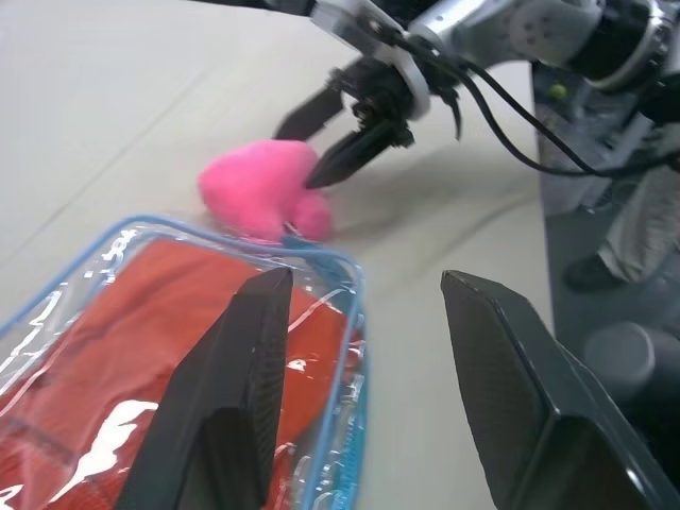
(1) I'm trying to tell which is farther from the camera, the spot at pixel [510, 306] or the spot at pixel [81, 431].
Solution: The spot at pixel [81, 431].
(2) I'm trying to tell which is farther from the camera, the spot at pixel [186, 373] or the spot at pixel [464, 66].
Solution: The spot at pixel [464, 66].
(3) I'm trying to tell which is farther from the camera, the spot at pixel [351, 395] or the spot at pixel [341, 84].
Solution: The spot at pixel [341, 84].
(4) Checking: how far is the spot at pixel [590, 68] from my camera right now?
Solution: 32.0 centimetres.
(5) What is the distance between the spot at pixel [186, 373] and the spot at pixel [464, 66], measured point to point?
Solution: 32.0 centimetres.
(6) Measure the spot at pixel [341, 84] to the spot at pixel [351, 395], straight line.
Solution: 23.1 centimetres.
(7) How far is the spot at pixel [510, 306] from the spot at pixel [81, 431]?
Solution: 22.2 centimetres.
